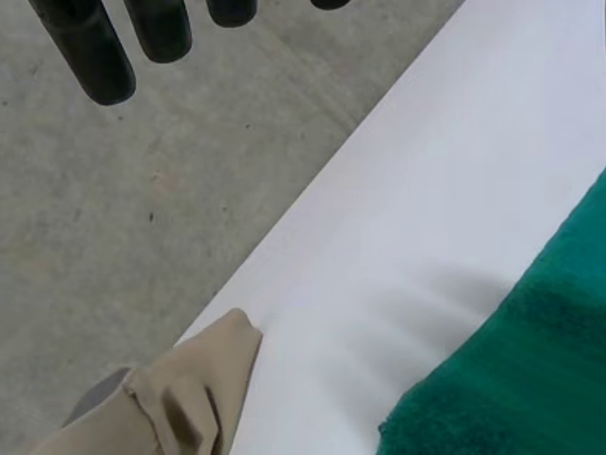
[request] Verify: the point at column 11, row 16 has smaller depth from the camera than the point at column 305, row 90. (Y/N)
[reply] Y
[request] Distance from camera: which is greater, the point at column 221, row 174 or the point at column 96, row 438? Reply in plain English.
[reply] Between the point at column 221, row 174 and the point at column 96, row 438, the one lying at greater depth is the point at column 221, row 174.
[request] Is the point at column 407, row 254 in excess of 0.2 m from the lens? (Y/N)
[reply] Y
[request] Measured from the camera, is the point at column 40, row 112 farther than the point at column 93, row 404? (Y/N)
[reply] Y
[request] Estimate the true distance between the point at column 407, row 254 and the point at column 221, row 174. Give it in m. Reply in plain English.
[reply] The actual distance between the point at column 407, row 254 and the point at column 221, row 174 is close to 0.309 m.
